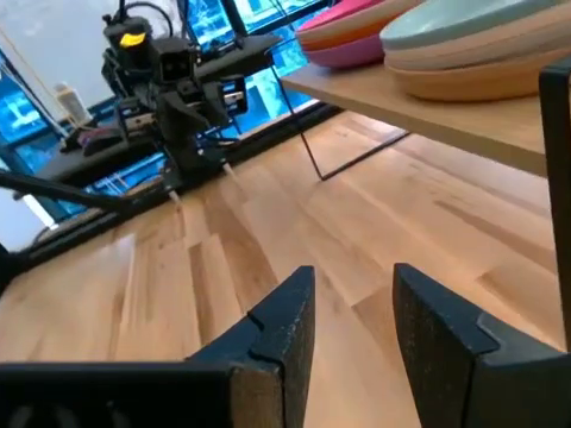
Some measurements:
- Measure how much further back the surface at 24,46 is relative to the surface at 440,126. [centimeters] Roughly is fine.
- 258 cm
- Quick one: depth of the surface at 177,318, in centimeters? Roughly is fine.
- 41 cm
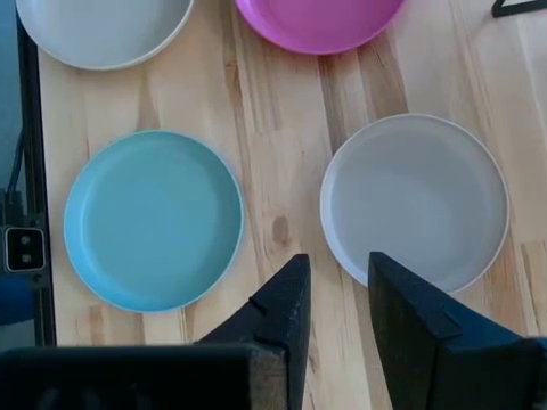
- Quick one: depth of the teal plate near 153,219, in centimeters? Roughly is fine.
- 41 cm
